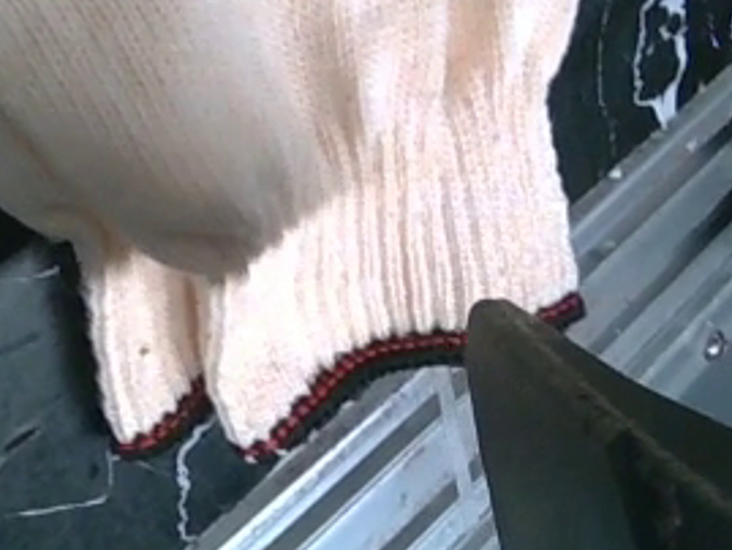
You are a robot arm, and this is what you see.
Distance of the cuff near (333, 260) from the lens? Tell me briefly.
About 17.5 centimetres from the camera.
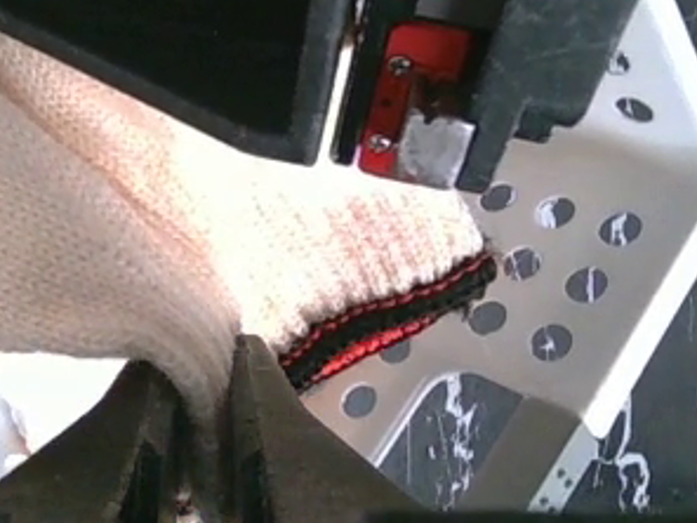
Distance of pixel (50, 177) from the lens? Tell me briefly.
About 12.2 centimetres from the camera.
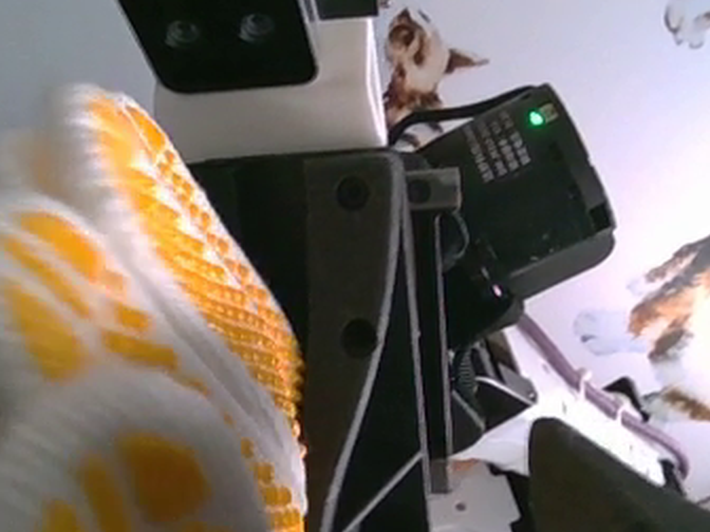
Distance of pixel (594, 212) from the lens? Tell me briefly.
About 27.6 centimetres from the camera.
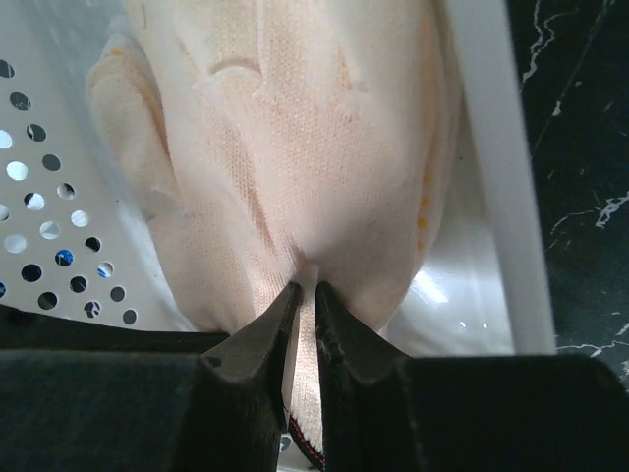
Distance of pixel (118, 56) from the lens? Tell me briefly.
About 14.6 centimetres from the camera.
